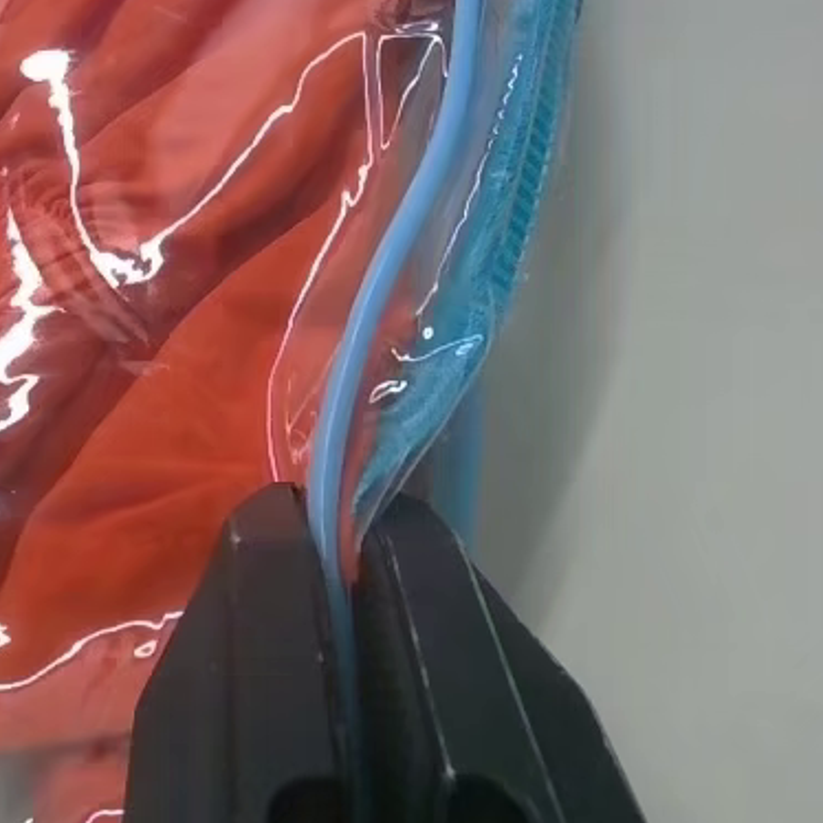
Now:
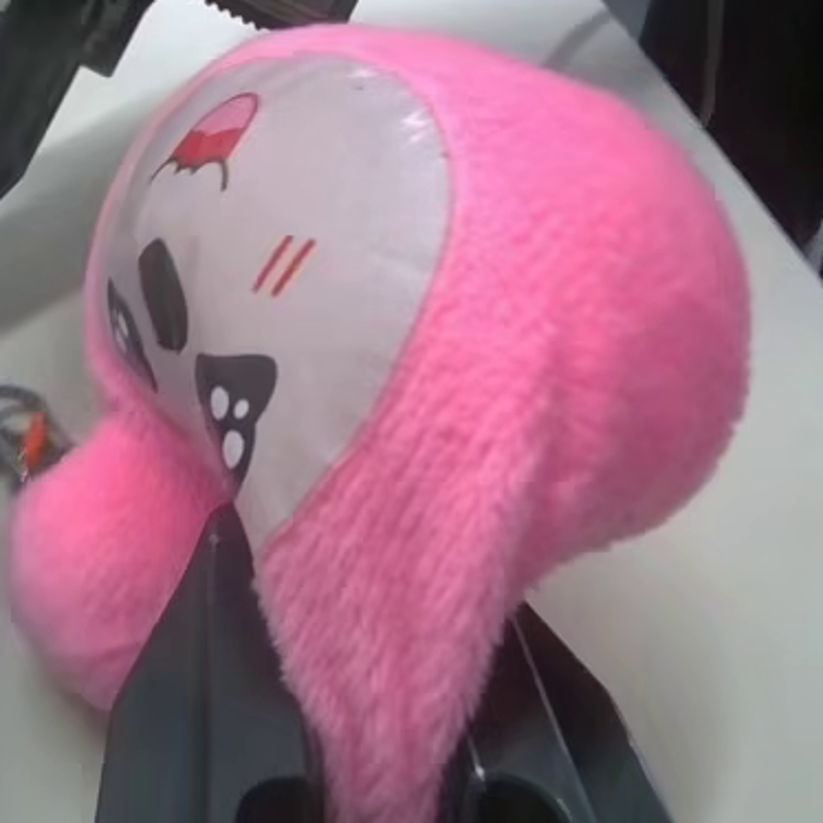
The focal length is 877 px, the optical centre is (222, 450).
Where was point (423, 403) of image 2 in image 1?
out of view
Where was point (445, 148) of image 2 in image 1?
out of view
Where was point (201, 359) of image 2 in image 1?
out of view
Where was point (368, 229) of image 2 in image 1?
out of view
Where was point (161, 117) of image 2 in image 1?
out of view
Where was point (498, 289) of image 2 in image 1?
out of view
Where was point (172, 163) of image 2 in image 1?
out of view
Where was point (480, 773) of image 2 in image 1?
on the gripper
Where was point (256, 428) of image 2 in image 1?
out of view
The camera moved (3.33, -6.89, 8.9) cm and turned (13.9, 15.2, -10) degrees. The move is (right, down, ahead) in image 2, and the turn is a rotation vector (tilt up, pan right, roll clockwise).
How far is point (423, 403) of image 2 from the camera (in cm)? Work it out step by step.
In image 1: out of view, so can't triangulate
Estimated depth ≈ 5.9 cm
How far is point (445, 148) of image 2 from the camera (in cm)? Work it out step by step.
In image 1: out of view, so can't triangulate
Estimated depth ≈ 6.6 cm
